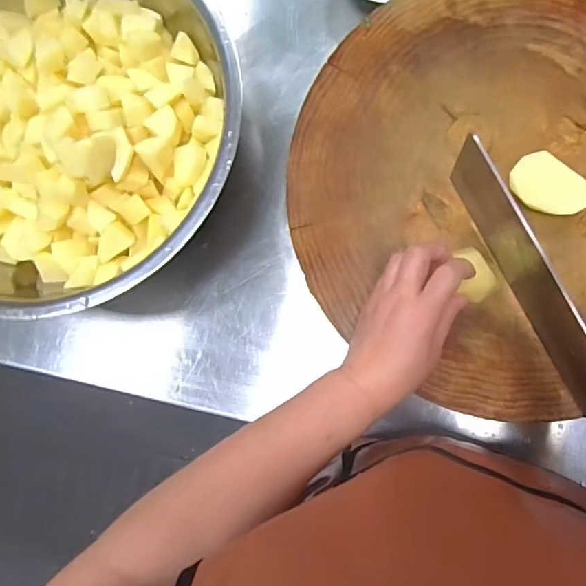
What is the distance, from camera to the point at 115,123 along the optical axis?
532mm

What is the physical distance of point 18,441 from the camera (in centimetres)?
176.4

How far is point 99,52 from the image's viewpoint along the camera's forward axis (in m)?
0.571

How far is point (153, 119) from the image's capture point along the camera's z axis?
1.771 feet

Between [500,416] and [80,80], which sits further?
[80,80]

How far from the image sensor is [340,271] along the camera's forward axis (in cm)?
44.7

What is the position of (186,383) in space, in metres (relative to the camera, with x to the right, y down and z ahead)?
(-0.110, 0.098, 0.562)

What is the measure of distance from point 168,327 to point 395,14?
0.396m

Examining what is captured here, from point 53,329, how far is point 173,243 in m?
0.225

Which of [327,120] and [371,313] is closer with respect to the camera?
[371,313]

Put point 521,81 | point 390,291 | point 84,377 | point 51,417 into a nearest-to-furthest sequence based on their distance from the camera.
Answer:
point 390,291
point 521,81
point 84,377
point 51,417

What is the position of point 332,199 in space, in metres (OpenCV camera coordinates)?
(0.040, -0.086, 0.457)

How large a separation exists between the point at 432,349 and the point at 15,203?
44.9 centimetres

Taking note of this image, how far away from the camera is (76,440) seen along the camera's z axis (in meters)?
1.782

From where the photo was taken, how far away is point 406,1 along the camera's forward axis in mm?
465

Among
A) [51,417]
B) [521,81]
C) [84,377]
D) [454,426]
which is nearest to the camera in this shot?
[521,81]

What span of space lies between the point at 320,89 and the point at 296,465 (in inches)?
13.18

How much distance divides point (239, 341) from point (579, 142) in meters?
0.389

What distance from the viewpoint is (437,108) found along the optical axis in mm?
450

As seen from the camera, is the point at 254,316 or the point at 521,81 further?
the point at 254,316

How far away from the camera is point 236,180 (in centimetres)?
59.0

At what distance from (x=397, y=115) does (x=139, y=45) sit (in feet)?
0.921

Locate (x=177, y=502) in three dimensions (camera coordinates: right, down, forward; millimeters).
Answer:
(-66, 126, 313)
